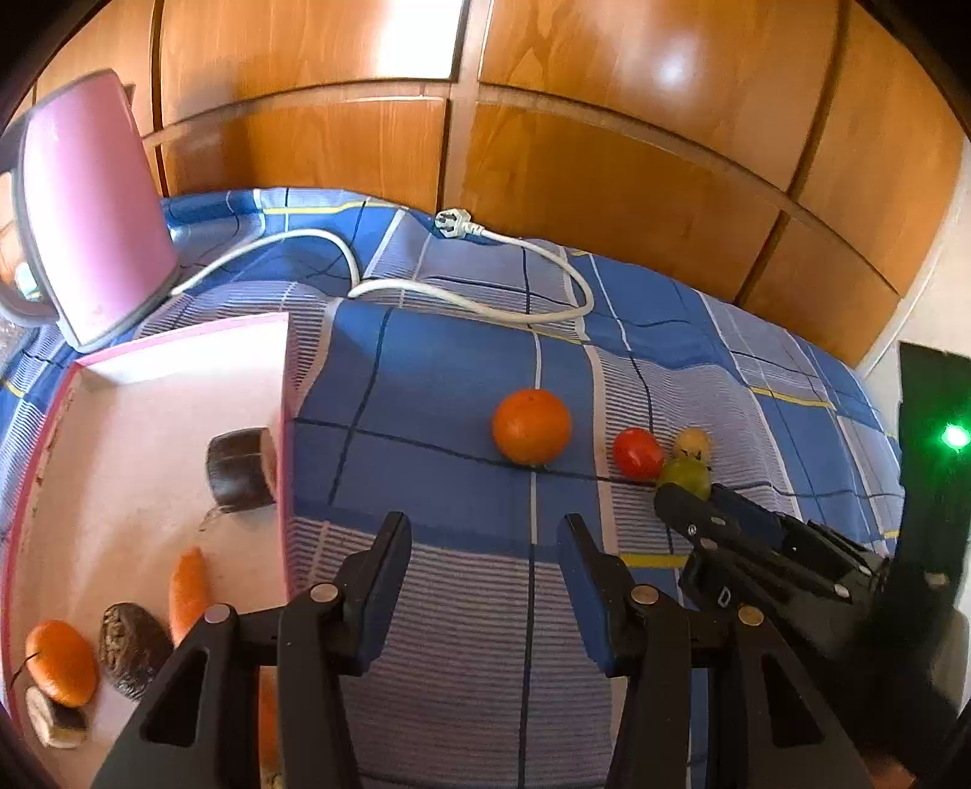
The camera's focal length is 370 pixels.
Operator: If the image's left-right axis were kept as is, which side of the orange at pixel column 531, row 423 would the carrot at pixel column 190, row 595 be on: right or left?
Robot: left
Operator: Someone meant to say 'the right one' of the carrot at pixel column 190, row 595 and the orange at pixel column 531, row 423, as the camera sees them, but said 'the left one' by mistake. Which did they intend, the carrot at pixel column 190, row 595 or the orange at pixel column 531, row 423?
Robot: the orange
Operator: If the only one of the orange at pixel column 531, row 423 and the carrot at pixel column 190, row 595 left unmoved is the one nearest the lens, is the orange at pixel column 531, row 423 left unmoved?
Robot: no
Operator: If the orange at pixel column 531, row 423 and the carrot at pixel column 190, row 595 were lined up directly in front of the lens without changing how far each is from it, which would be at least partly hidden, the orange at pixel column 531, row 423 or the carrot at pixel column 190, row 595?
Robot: the orange
